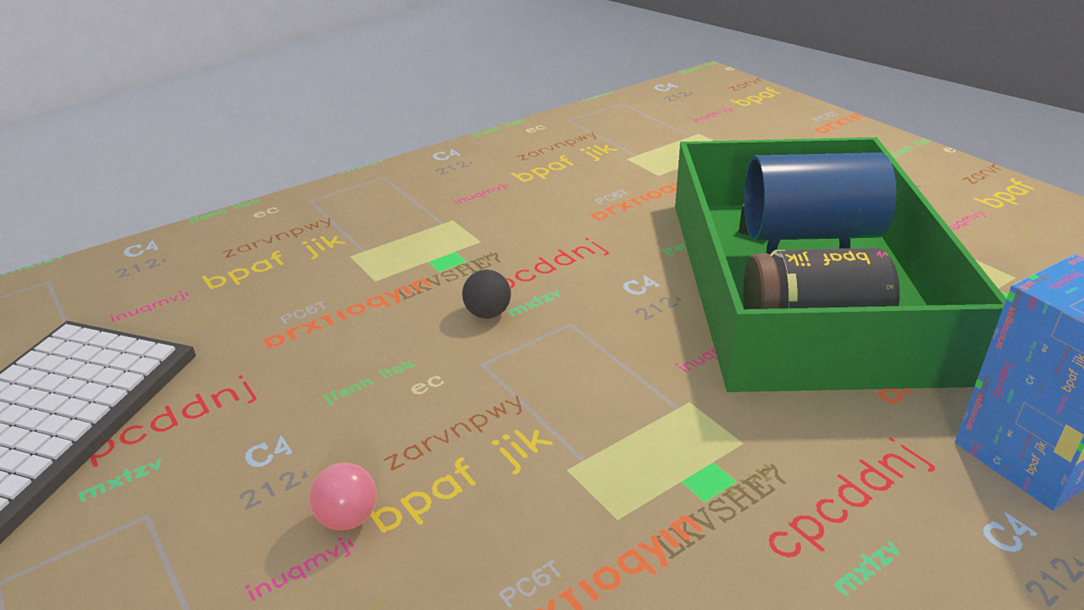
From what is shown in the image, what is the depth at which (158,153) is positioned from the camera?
2612mm

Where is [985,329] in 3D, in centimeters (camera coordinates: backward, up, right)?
(-61.8, -1.8, 32.7)

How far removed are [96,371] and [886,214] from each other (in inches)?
26.14

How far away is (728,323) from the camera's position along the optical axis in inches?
25.19

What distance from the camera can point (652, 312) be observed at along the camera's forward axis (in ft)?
2.432

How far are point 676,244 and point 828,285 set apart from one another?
0.673 ft

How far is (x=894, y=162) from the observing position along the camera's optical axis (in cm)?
80.5

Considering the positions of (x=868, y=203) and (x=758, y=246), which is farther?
(x=758, y=246)

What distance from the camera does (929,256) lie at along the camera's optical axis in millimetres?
728

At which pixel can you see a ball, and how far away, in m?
(486,294), 0.711 m

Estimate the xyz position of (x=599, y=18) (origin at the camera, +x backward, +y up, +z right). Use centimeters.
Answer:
(-365.9, 125.1, 24.9)

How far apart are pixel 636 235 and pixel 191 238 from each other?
45.8 centimetres

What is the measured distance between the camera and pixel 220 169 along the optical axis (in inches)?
98.94

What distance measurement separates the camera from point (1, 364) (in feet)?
2.301

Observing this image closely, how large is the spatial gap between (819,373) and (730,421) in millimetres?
81

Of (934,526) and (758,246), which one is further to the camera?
(758,246)

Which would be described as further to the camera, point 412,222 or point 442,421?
point 412,222

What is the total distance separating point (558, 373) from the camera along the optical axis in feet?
2.217
